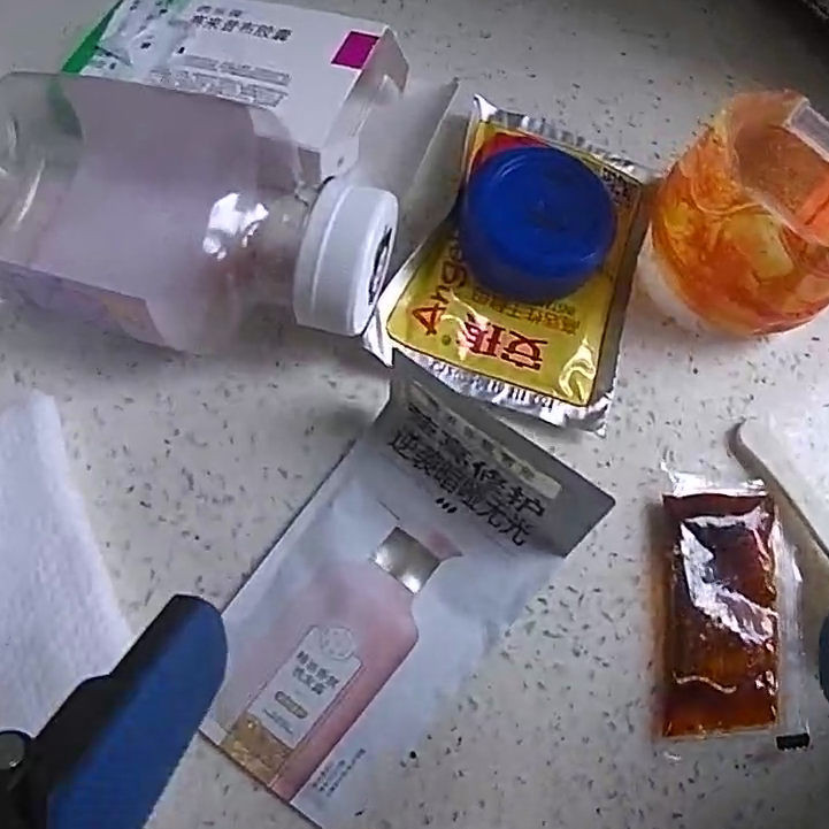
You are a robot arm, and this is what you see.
To grab the dark red sauce packet seen at (720,612), should the gripper move toward the right or left side of the image?
Answer:
right
Which side border of the image, right or left, has less space between it and the white medicine box seen at (253,60)?
Answer:
left
If the dark red sauce packet seen at (720,612) were knocked directly away from the yellow foil packet seen at (507,325), would it slide toward the left or right edge of the picture?
Answer:
right
Suppose a gust pushed the white cap seen at (347,260) leftward in the camera's view. Would that bring it nearer to the blue lid side to side?
Answer:
no
Where should a robot be, right or left of the orange tub seen at (770,221), to pull it away from the side edge of the picture it's nearest?
Answer:
left
Trading the positions of the blue lid and the pink-printed sachet seen at (381,624), which of them, the blue lid or the pink-printed sachet seen at (381,624), moves to the right?
Answer:
the pink-printed sachet
